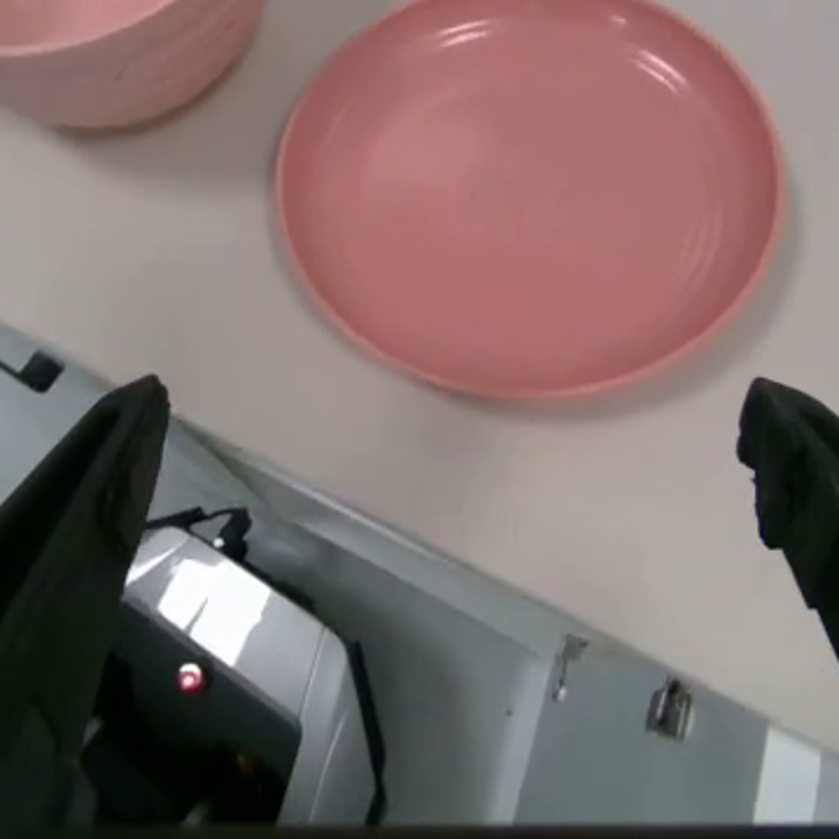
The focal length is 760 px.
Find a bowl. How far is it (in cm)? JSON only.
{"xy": [87, 61], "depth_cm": 23.2}
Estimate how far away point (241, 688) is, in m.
0.78
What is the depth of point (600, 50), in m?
0.28
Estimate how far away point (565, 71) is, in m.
0.28
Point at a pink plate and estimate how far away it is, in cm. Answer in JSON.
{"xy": [532, 178], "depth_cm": 27.9}
